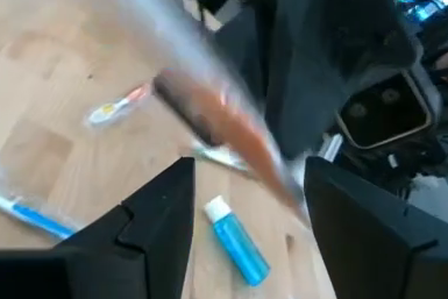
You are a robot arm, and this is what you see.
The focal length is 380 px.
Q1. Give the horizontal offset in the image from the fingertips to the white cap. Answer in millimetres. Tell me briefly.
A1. Looks like 7 millimetres left.

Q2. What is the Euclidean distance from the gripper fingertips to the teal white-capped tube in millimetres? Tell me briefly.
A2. Roughly 286 millimetres.

